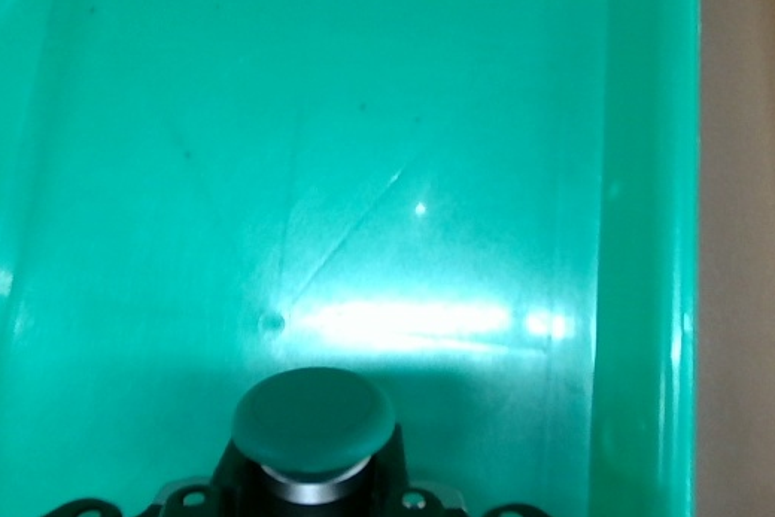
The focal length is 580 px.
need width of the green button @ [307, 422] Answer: ~3.8 cm
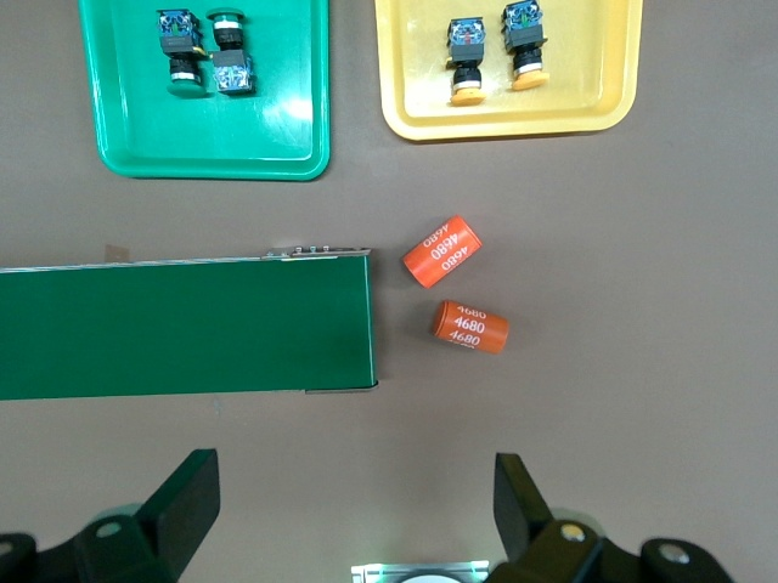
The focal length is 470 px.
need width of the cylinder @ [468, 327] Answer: ~4.5 cm
